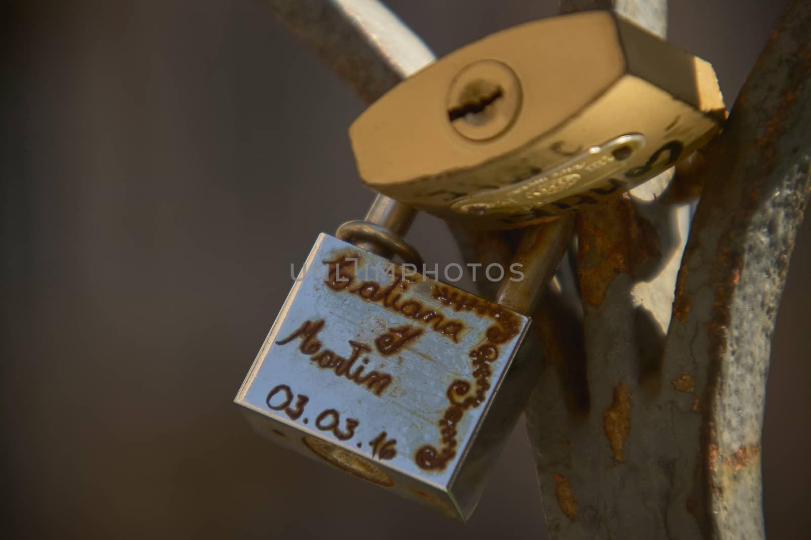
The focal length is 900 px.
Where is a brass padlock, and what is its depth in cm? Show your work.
Position in the image: (538, 121)
Edge pixels: (356, 160), (716, 82)
Apparent span = √((716 - 356)² + (160 - 82)²) = 368 px
Physical span ≈ 4.4 cm
Distance = focal length · physical span / apparent span = 900 · 4.4 / 368 = 10.8 cm
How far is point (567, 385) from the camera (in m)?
0.134
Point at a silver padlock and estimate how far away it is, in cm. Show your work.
Position in the image: (393, 369)
Edge pixels: (275, 320), (514, 422)
Apparent span = √((514 - 275)² + (422 - 320)²) = 260 px
Physical span ≈ 3.6 cm
Distance = focal length · physical span / apparent span = 900 · 3.6 / 260 = 12.5 cm
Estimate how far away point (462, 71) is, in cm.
10.9
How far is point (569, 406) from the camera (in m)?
0.133
